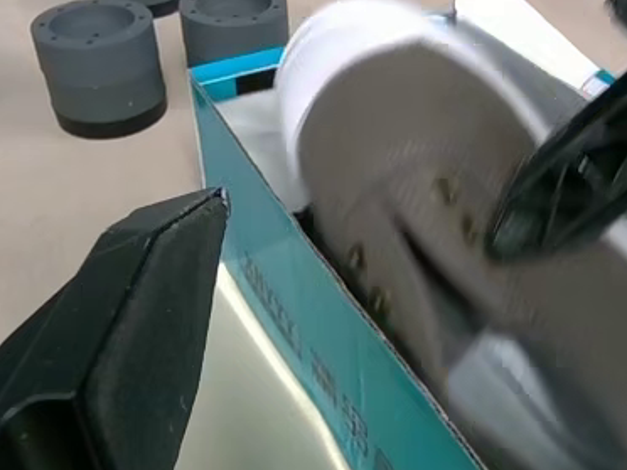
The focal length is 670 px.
the spot at column 88, row 322 depth estimate - 3 inches
depth at the spot at column 91, row 73 - 14 inches
the spot at column 380, row 469 depth - 8 inches
far object the spot at column 462, row 455 vs the spot at column 469, row 120 - The spot at column 469, row 120
range the spot at column 509, row 450 to the spot at column 462, row 455 - 2 inches
the spot at column 509, row 450 depth from viewpoint - 7 inches
